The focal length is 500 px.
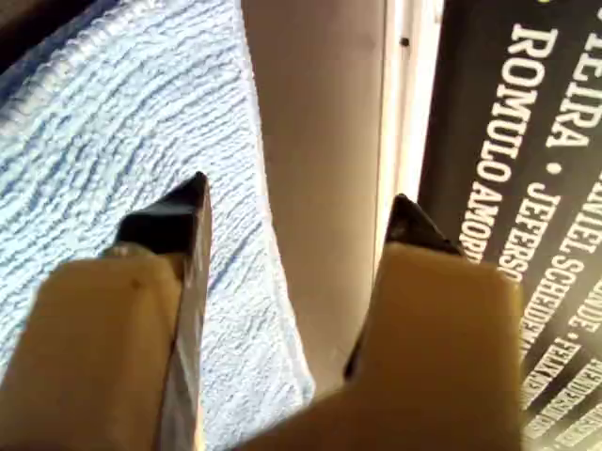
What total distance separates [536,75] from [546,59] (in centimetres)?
1.4

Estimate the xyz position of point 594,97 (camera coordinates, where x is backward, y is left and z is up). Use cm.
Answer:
(-32.8, -21.1, 9.1)

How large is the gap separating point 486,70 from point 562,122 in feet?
0.22

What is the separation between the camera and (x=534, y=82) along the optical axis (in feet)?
1.11

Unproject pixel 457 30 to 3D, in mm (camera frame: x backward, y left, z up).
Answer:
(-330, -120, 136)

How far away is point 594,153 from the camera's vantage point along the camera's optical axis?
0.36m

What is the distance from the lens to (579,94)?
1.084 feet

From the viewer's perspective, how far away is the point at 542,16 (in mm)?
300

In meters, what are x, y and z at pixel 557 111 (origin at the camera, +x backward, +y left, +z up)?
(-0.348, -0.198, 0.086)

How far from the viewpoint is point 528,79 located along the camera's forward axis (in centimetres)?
33.8

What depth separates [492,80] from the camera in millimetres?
351

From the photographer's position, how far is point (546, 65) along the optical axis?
0.32 metres

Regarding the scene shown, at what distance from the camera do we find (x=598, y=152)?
358mm

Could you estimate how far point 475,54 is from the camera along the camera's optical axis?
33.9 cm
